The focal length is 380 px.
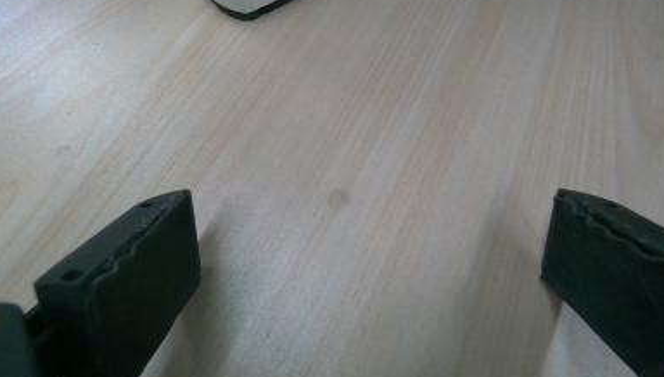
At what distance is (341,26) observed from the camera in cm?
13.8

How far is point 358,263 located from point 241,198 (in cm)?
3.8

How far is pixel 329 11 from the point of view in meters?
0.14

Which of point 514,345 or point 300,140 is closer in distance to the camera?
point 514,345

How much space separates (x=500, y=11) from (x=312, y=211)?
4.32 inches

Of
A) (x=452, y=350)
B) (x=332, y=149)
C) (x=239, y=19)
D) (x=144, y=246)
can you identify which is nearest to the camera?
(x=144, y=246)

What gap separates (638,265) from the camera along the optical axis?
0.203 feet

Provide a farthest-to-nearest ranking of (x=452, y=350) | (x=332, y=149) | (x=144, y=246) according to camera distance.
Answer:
(x=332, y=149)
(x=452, y=350)
(x=144, y=246)

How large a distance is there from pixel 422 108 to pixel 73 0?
0.14 metres

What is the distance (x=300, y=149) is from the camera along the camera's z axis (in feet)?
0.38

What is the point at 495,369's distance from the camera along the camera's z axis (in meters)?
0.09

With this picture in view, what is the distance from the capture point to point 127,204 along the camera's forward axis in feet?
0.35

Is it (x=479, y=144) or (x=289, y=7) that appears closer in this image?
(x=479, y=144)

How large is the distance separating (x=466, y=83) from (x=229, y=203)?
0.09 meters

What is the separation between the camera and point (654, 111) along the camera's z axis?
122 millimetres

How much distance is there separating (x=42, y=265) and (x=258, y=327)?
6.0 cm

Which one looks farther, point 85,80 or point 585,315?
point 85,80

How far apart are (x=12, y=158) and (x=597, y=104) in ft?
0.61

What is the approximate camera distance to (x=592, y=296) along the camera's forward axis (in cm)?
7.3

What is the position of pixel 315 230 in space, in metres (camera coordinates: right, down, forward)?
(-0.004, 0.012, 0.103)

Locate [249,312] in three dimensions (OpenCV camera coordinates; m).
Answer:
(-0.020, 0.031, 0.093)

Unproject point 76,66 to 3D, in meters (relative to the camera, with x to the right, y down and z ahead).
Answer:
(-0.088, -0.042, 0.128)

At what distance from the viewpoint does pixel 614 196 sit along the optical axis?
10.8 centimetres
